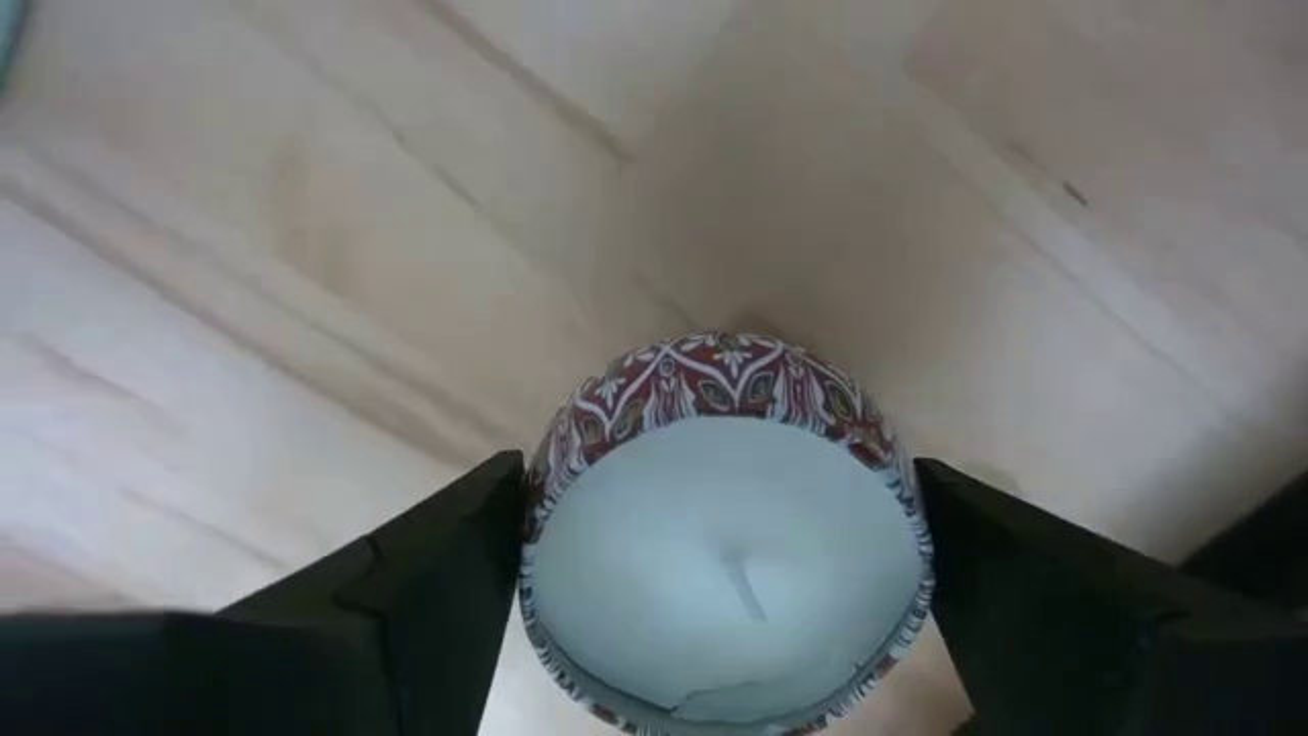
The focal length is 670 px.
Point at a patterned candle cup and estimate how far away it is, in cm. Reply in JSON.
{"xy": [724, 585], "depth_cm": 9.9}
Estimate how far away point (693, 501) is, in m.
0.094
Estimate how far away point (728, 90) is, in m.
0.105
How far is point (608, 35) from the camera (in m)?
0.102
